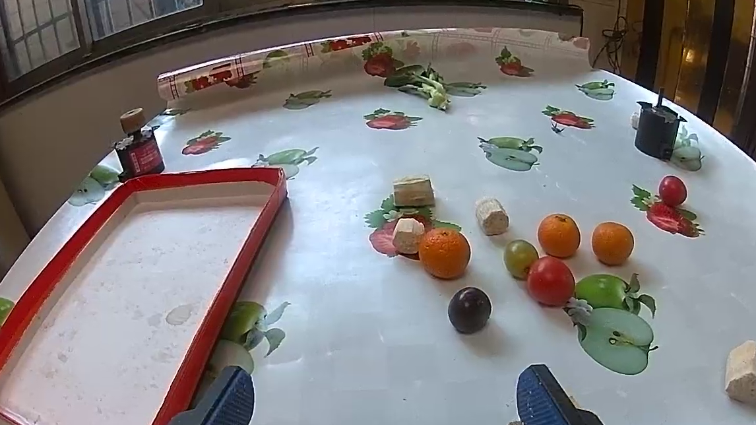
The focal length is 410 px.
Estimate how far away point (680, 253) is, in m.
0.292
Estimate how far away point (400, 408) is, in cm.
21.3
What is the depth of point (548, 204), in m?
0.356
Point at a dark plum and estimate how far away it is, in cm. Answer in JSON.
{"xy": [470, 310], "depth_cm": 23.9}
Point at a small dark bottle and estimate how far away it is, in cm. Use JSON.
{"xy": [138, 148], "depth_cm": 43.3}
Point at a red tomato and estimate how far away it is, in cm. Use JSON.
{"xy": [549, 280], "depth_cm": 25.0}
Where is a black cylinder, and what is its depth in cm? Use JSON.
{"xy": [656, 129], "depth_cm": 41.7}
